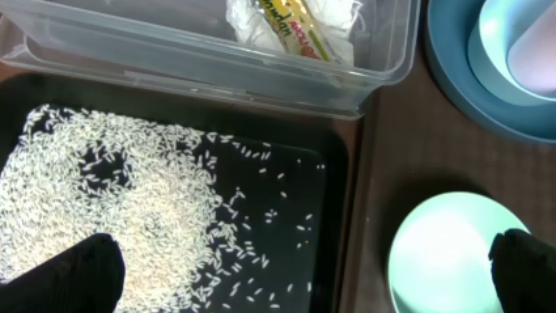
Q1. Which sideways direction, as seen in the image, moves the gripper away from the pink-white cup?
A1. Left.

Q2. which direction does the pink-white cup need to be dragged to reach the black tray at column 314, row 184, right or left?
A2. Left.

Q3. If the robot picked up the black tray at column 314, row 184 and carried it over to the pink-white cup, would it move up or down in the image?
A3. Up.

